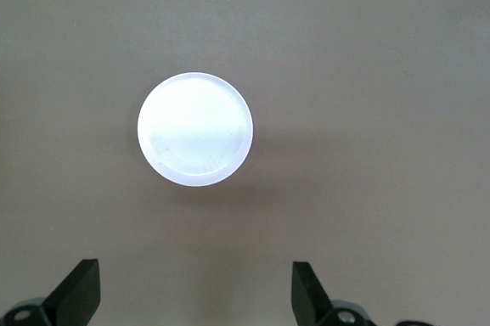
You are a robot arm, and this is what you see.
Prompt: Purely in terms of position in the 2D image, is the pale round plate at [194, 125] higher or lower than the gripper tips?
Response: Higher.

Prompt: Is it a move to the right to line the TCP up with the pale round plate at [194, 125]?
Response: Nope.

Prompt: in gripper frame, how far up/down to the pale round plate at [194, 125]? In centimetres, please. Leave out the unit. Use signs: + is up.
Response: 5.6

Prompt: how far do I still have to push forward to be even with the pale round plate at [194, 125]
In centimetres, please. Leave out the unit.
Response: 38.2

